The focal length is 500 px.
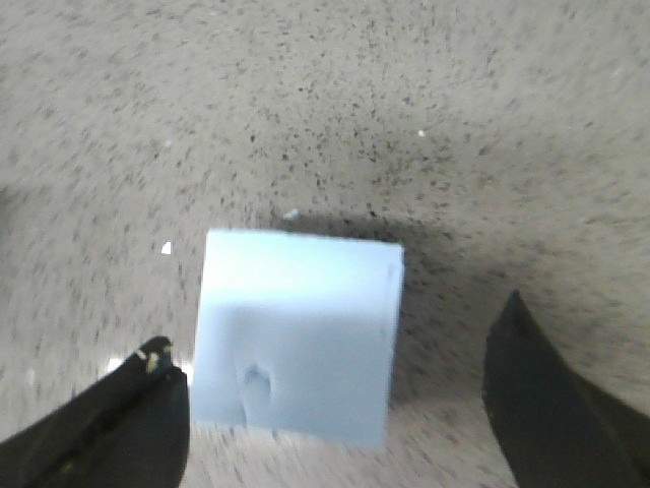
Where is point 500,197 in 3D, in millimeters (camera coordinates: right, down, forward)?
(74, -14, 207)

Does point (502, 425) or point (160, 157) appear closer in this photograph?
point (502, 425)

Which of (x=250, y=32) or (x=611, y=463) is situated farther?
(x=250, y=32)

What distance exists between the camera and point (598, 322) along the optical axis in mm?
201

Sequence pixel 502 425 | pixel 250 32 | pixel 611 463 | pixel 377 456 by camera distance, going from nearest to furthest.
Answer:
pixel 611 463 < pixel 502 425 < pixel 377 456 < pixel 250 32

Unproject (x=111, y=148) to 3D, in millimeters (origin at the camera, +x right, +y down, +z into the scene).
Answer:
(-91, -36, 217)

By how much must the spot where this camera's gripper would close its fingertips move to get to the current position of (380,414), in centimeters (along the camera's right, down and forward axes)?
(1.4, 1.9, 2.6)

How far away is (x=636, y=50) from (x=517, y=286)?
111mm

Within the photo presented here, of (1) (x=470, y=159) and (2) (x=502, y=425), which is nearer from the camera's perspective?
(2) (x=502, y=425)

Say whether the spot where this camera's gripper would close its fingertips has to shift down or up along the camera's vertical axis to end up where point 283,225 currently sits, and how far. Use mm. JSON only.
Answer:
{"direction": "up", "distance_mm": 35}

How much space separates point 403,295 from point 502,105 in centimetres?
9.0

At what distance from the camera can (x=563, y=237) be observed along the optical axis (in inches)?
8.05

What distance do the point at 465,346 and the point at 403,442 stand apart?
0.149 feet

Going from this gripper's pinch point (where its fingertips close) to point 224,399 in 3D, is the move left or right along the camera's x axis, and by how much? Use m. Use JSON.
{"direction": "left", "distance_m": 0.031}

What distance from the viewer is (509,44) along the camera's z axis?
0.700ft

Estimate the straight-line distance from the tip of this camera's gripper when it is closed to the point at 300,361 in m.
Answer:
0.030

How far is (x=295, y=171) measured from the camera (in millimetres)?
212

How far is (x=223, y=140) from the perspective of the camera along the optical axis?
0.705ft

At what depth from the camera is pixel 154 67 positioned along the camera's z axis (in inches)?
8.63

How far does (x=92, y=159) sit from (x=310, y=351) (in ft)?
0.446

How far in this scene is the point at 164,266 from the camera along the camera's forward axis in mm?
210

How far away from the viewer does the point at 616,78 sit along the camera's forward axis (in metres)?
0.210

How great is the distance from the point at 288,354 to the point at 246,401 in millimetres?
18

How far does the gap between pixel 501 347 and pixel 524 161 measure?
126mm

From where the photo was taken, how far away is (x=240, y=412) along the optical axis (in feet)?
0.473

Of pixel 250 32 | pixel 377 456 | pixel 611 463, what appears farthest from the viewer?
pixel 250 32

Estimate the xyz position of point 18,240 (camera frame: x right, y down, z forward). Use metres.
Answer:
(-0.129, 0.003, 0.214)
